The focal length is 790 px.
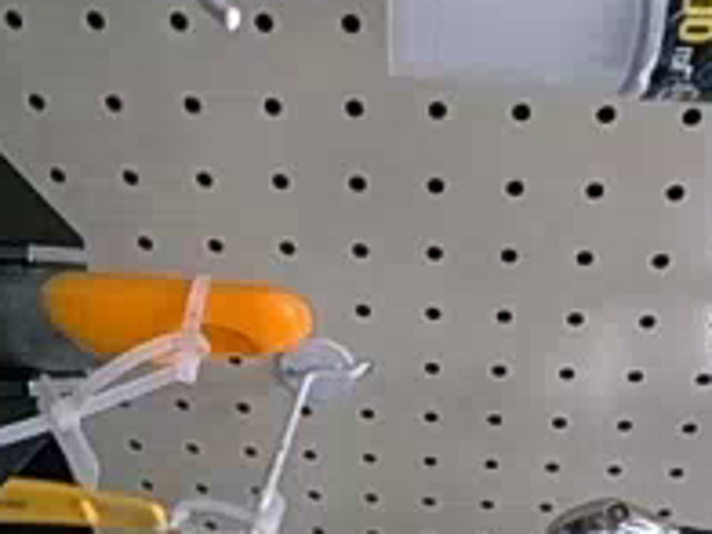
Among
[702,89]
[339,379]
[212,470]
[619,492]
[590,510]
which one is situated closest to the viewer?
[702,89]

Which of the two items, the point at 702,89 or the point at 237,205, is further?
the point at 237,205

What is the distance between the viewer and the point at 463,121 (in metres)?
0.278

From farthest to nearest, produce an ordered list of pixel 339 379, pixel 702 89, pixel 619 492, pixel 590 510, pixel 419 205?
pixel 619 492
pixel 339 379
pixel 419 205
pixel 590 510
pixel 702 89

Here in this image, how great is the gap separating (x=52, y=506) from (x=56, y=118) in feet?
0.470

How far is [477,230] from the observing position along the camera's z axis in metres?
0.300

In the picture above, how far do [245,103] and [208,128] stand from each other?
1.8 centimetres

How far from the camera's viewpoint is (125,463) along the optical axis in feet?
1.304

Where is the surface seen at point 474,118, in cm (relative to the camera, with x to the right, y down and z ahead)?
(4.2, -5.2, 27.7)

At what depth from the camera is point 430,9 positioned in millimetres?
166

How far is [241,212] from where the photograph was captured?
30.9 cm

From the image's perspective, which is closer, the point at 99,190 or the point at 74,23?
the point at 74,23

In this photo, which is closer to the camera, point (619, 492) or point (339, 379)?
point (339, 379)

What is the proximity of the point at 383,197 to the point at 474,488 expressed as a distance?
163 millimetres

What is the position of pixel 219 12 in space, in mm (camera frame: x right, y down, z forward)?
(-29, -54, 174)

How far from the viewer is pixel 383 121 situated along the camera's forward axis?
282 mm

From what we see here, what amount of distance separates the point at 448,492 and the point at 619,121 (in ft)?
0.662

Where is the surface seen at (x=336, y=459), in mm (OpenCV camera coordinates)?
(-9, 94, 378)

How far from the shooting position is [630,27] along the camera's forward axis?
0.159 meters

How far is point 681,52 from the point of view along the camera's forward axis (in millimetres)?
158

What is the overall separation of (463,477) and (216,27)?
0.759 ft

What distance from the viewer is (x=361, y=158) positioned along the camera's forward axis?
0.291 metres
